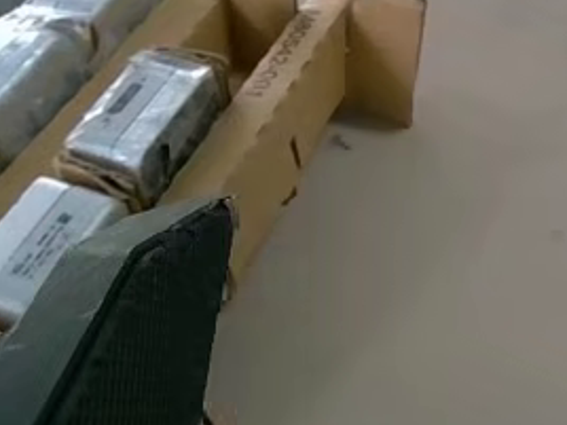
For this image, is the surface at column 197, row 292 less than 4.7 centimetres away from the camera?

no

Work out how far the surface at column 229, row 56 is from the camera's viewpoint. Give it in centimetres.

approx. 29.6 centimetres

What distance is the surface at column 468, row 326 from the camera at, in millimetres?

approx. 228 millimetres

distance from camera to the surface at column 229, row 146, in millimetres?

approx. 236 millimetres

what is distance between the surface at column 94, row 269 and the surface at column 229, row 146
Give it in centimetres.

approx. 15.7 centimetres

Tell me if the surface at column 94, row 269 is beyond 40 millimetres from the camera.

yes

